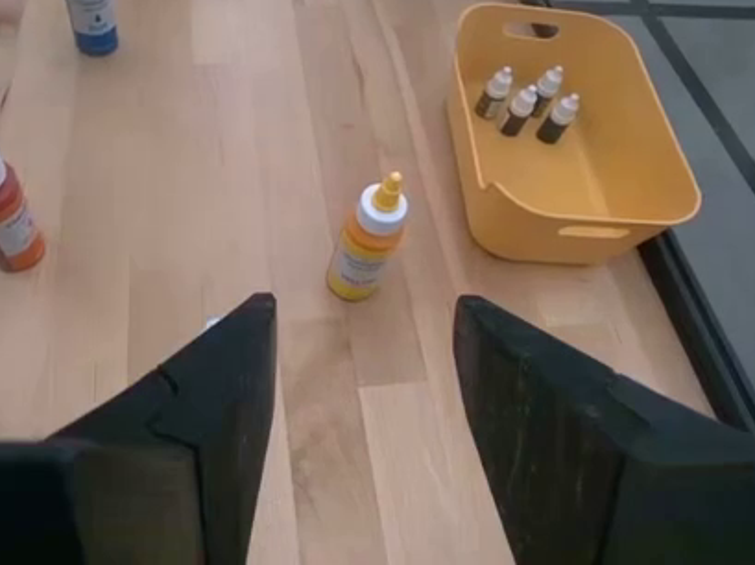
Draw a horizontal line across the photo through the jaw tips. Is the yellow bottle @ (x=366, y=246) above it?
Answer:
Yes.
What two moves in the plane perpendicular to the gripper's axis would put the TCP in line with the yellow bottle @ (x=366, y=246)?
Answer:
Move 22 millimetres right and 77 millimetres down.
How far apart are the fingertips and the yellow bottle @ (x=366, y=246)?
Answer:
My estimate: 242 millimetres.
